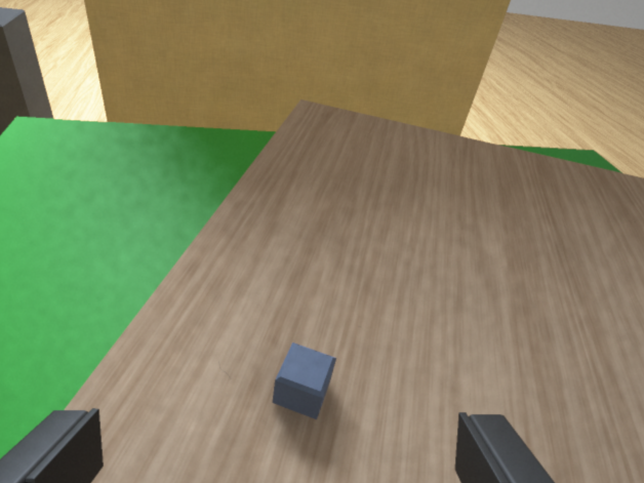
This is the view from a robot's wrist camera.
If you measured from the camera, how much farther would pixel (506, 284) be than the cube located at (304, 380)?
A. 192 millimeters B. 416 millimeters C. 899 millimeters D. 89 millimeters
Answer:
D.
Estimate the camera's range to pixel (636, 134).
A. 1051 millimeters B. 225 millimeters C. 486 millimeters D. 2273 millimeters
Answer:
D.
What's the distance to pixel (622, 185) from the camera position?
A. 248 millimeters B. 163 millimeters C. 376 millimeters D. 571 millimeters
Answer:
C.
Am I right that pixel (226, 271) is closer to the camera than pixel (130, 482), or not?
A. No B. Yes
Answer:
A.
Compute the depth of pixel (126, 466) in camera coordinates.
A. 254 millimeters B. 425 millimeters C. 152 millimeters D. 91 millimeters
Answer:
C.
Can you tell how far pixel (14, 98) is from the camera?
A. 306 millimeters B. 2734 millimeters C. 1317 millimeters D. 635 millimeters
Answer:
C.
